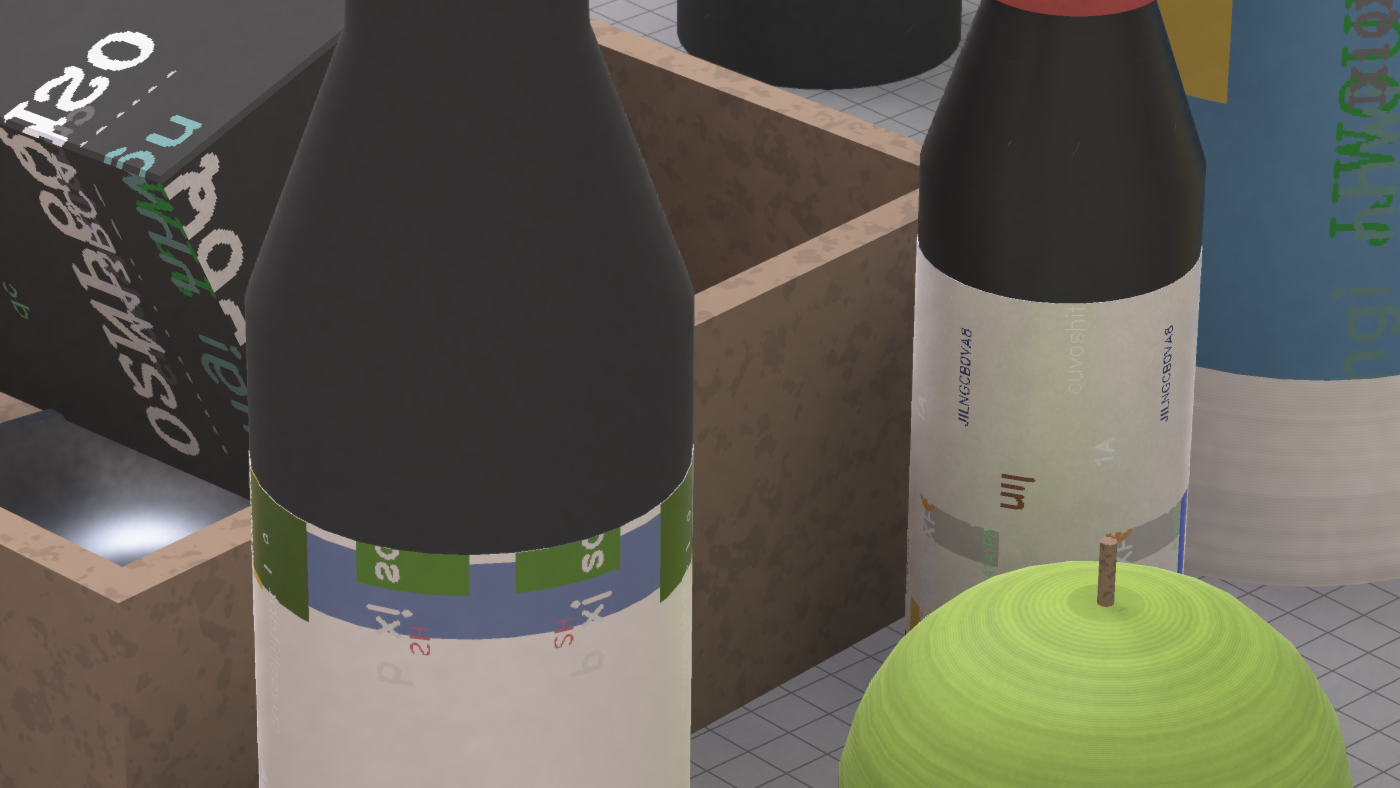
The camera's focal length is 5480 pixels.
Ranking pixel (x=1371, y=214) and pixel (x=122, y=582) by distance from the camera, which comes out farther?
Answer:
pixel (x=1371, y=214)
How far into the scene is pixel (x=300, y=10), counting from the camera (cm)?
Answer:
86.8cm
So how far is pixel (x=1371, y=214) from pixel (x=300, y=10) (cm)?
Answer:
18.4cm
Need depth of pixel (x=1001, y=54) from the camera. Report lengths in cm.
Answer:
84.3cm
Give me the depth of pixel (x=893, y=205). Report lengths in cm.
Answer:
90.5cm
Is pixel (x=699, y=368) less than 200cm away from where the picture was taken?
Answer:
yes
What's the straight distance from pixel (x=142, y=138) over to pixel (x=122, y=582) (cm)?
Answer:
9.3cm
